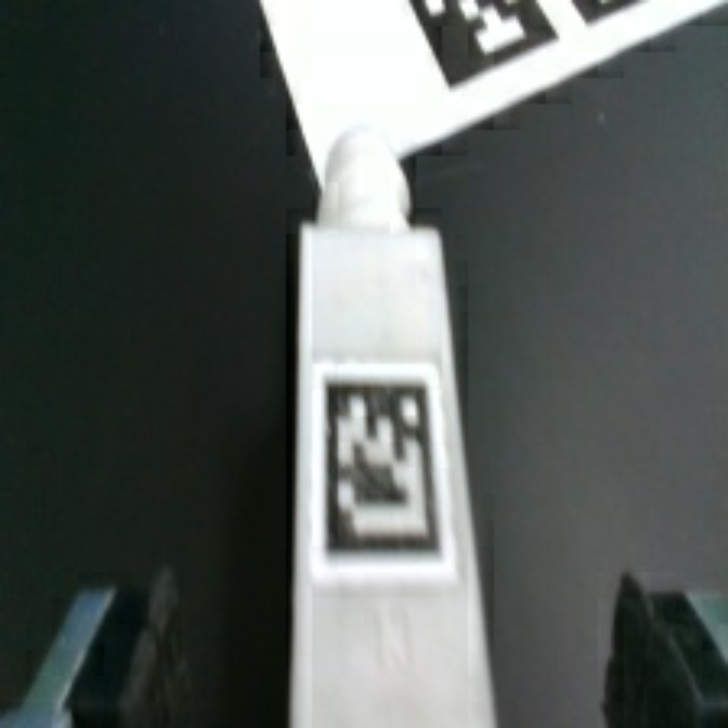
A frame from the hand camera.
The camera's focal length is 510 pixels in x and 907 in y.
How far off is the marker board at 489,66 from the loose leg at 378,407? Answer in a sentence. The direct distance between the loose leg at 378,407 and the marker board at 489,66 works out to 116 millimetres.
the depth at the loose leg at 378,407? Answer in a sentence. The distance from the camera to the loose leg at 378,407 is 97 millimetres.
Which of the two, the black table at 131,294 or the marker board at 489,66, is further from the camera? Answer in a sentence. Given the black table at 131,294 and the marker board at 489,66, the farther one from the lens is the marker board.
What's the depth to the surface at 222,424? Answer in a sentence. The depth of the surface at 222,424 is 128 millimetres.
